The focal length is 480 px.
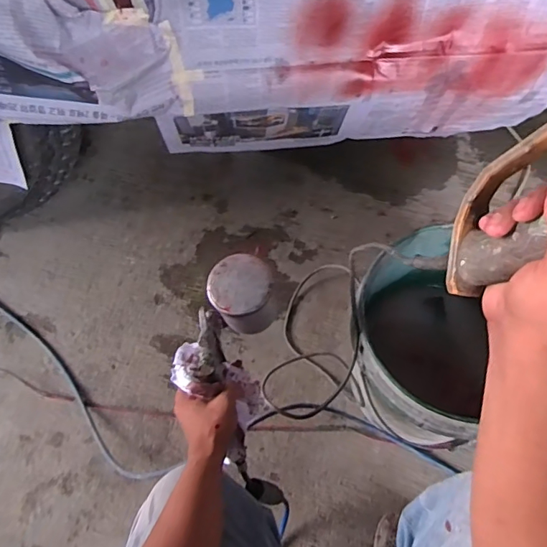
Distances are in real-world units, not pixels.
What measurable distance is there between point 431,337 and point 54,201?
3.034 feet

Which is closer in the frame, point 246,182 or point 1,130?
point 1,130

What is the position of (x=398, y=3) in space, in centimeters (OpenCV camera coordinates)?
(20.0, -43.3, 77.1)

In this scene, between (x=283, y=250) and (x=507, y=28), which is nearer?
(x=507, y=28)

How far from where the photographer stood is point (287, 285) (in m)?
1.056

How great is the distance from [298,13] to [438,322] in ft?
1.806

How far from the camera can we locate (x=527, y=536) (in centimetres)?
33.6

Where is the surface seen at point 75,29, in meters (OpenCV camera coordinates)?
(-0.292, -0.359, 0.705)

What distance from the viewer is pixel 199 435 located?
0.595m

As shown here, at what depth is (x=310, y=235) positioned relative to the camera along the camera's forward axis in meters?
1.111

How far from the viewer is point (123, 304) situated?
1.049 m

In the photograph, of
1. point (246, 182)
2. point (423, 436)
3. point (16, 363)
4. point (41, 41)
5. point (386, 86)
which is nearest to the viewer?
point (41, 41)

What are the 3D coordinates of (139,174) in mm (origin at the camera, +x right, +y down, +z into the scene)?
(-344, -254, 1233)

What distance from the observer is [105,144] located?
4.297 feet

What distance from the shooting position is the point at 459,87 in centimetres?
91.8

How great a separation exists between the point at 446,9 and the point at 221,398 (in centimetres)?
71.2

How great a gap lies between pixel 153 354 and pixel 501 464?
0.764 m

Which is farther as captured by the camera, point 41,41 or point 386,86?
point 386,86

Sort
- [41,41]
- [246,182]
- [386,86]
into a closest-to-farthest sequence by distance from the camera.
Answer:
[41,41]
[386,86]
[246,182]

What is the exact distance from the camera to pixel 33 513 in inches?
34.08

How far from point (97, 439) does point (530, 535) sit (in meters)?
0.785

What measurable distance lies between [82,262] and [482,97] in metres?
0.919

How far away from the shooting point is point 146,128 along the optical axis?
1.304 meters
